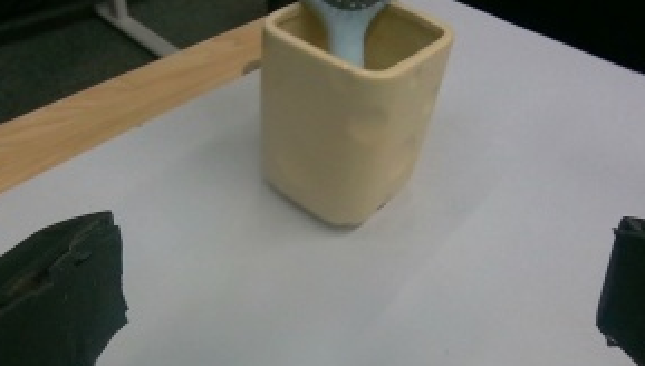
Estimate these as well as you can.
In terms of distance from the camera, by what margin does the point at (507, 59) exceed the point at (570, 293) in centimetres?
20.4
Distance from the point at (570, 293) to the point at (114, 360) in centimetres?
25.4
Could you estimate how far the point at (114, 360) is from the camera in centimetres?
22.6
